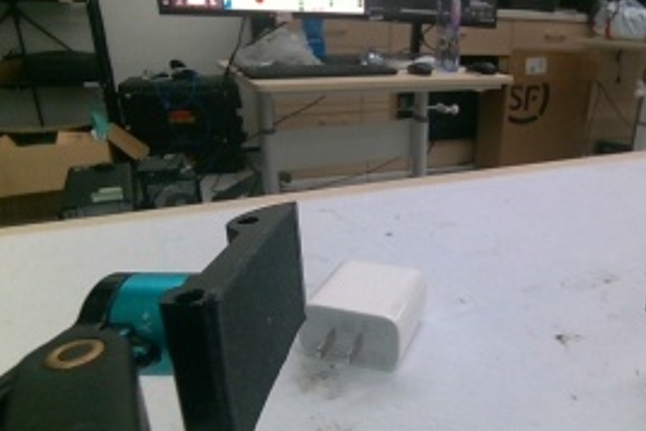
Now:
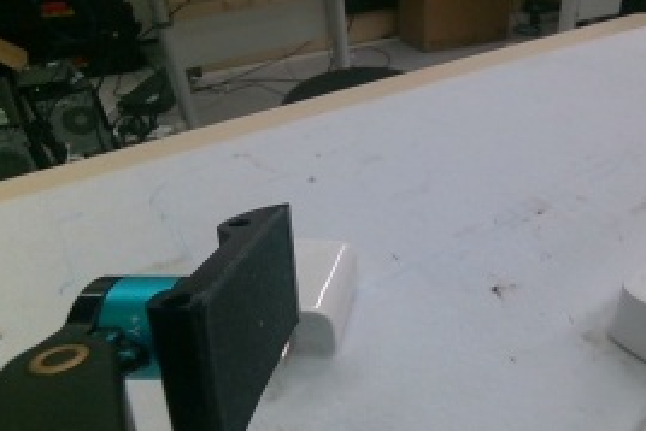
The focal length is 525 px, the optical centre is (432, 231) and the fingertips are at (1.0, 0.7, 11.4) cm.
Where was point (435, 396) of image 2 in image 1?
[492, 417]
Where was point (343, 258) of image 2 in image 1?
[414, 282]
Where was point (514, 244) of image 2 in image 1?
[581, 304]
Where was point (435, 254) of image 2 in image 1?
[501, 302]
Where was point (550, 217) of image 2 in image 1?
[618, 286]
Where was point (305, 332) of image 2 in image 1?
[371, 339]
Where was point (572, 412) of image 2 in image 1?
out of view
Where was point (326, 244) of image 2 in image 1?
[394, 270]
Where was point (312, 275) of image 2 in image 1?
[378, 294]
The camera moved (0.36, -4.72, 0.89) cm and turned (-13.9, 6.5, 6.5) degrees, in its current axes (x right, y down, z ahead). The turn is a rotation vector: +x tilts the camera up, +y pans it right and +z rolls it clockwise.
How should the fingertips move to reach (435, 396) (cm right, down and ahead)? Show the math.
Same point in image 1: (492, 417)
Lens distortion: small
Without the rotation = (492, 417) rotated by (13.9, -6.5, -6.5) degrees = (443, 278)
Parallax in y = 278 - 396 = -118 px
Pixels from centre = 278 - 231 = 47 px
Depth = (focal length * move down - pixels from centre * move ahead) / parallax = (525 * (-4.72) - 47 * 0.89) / (-118) = (-2478 - 41.83) / (-118) = -2519.83 / (-118) = 21.4 cm
Right of the camera = (x - centre x) * depth / focal length = (435 - 432) * 21.4 / 525 = 0.1 cm
Down from the camera = (y - centre y) * depth / focal length = (396 - 231) * 21.4 / 525 = 6.7 cm
From the fingertips = (right, down, depth) - fingertips = (0.1, 6.7, 21.4) - (1.0, 0.7, 11.4) = (-0.9, 6.0, 10.0) cm
If I closed now, would that point be between the fingertips? no
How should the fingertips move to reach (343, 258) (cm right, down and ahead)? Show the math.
Same point in image 1: (414, 282)
Lens distortion: small
Without the rotation = (414, 282) rotated by (13.9, -6.5, -6.5) degrees = (352, 159)
Parallax in y = 159 - 258 = -99 px
Pixels from centre = 159 - 231 = -72 px
Depth = (focal length * move down - pixels from centre * move ahead) / parallax = (525 * (-4.72) - (-72) * 0.89) / (-99) = (-2478 - (-64.08)) / (-99) = -2413.92 / (-99) = 24.4 cm
Right of the camera = (x - centre x) * depth / focal length = (343 - 432) * 24.4 / 525 = -4.1 cm
Down from the camera = (y - centre y) * depth / focal length = (258 - 231) * 24.4 / 525 = 1.3 cm
From the fingertips = (right, down, depth) - fingertips = (-4.1, 1.3, 24.4) - (1.0, 0.7, 11.4) = (-5.1, 0.6, 13.0) cm
If I closed now, would that point be between the fingertips? no
